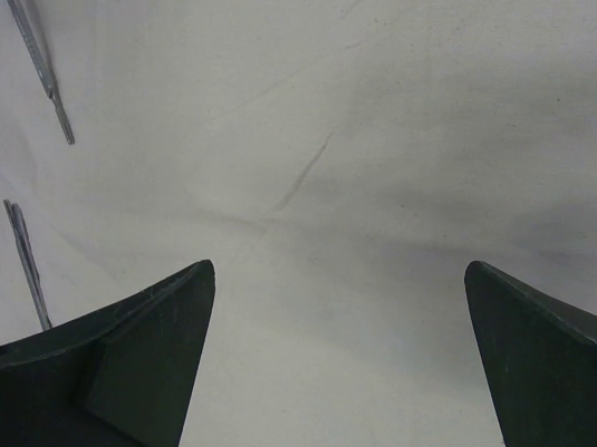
- How far across, left or right, is the thin silver instrument at 40,62 from the jaws?
- Looks like 186 millimeters left.
